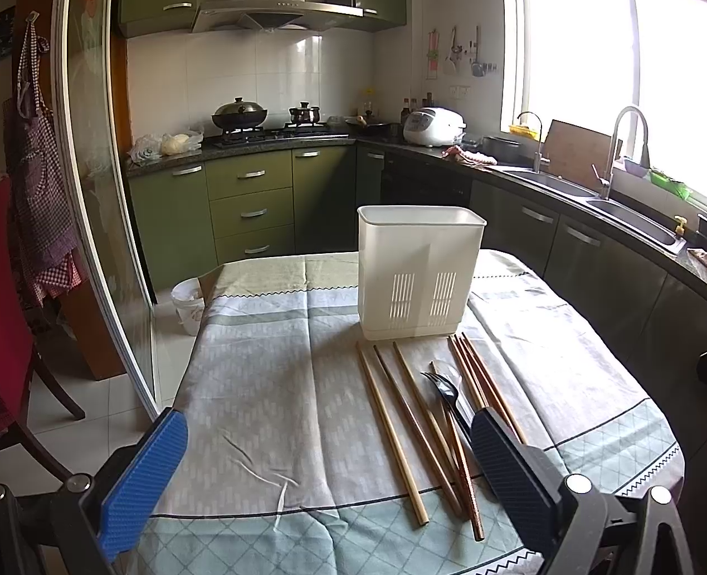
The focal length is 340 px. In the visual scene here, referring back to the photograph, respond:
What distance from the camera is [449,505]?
0.24 metres

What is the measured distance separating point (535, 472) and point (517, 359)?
1.252 ft

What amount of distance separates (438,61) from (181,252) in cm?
194.9

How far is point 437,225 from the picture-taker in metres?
0.36

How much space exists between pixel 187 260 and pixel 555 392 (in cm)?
183.0

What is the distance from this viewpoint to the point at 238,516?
22.5cm

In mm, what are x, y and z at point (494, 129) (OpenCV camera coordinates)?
(791, -886, 1655)

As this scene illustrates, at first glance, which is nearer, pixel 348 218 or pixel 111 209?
pixel 111 209

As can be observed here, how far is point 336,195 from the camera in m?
2.00

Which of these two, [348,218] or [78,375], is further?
[348,218]

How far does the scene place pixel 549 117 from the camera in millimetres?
1444

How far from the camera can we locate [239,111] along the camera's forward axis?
1626 millimetres

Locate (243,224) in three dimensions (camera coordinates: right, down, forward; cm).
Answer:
(-60.4, -35.6, 181.1)

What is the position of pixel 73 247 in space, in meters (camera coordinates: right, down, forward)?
(-0.929, -0.158, 0.861)

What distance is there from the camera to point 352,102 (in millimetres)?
2307

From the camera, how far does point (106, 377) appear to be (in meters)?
1.23

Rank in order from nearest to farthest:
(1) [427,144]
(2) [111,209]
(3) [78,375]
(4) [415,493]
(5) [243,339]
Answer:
1. (4) [415,493]
2. (5) [243,339]
3. (2) [111,209]
4. (3) [78,375]
5. (1) [427,144]

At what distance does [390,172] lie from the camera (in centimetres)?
168.5

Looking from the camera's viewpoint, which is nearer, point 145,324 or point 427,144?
point 145,324

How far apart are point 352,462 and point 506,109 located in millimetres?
1918

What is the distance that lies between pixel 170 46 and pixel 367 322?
2.22 metres

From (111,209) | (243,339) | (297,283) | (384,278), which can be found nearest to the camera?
(384,278)

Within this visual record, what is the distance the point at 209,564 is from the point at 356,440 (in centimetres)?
18.0
